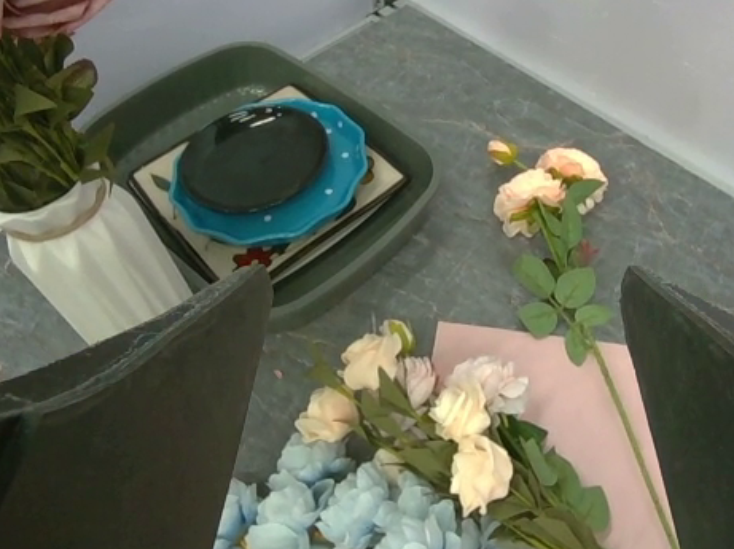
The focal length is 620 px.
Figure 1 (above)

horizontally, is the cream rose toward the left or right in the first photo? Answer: right
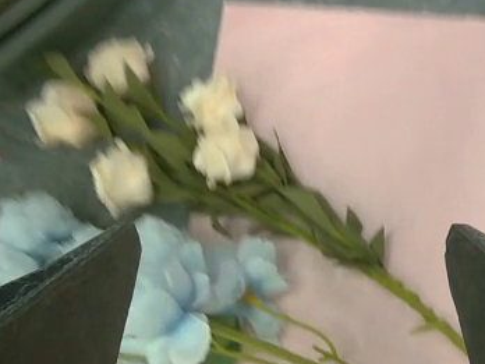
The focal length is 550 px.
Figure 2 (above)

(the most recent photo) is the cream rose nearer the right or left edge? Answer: left
